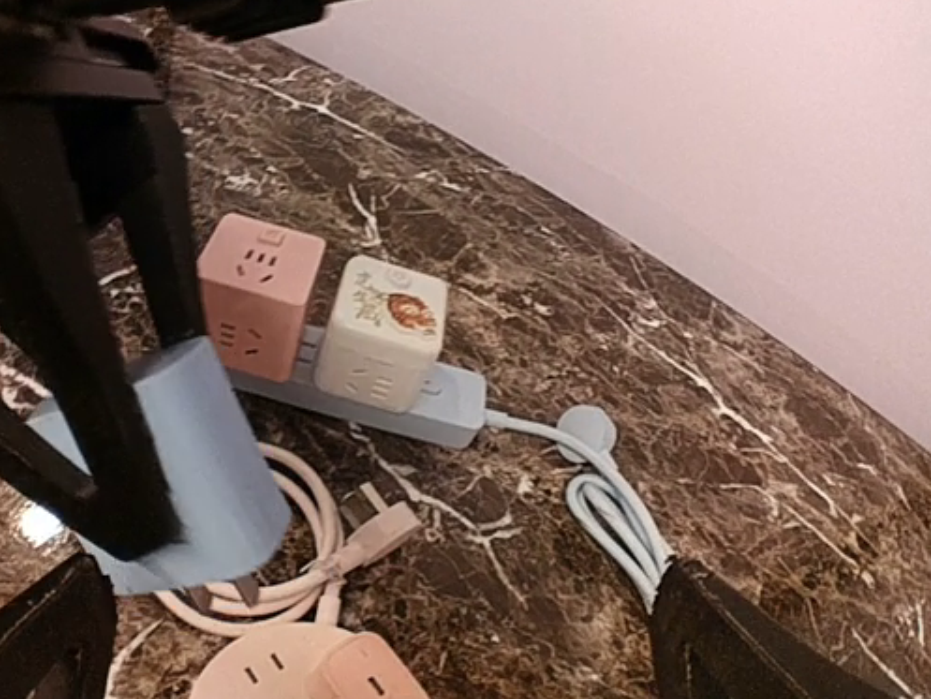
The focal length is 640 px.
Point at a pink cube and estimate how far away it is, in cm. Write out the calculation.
Position in the image: (257, 267)
Endpoints: (232, 367), (269, 224)
Size in the image = √((269 − 232)² + (367 − 224)²) = 148 px
True size ≈ 8.0 cm
Distance = focal length × true size ÷ size in the image = 640 × 8.0 ÷ 148 = 34.6 cm
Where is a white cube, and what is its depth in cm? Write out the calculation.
Position in the image: (386, 330)
Endpoints: (365, 402), (405, 269)
Size in the image = √((405 − 365)² + (402 − 269)²) = 139 px
True size ≈ 7.4 cm
Distance = focal length × true size ÷ size in the image = 640 × 7.4 ÷ 139 = 34.1 cm
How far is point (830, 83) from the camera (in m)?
0.451
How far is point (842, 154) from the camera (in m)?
0.470
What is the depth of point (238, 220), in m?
0.346
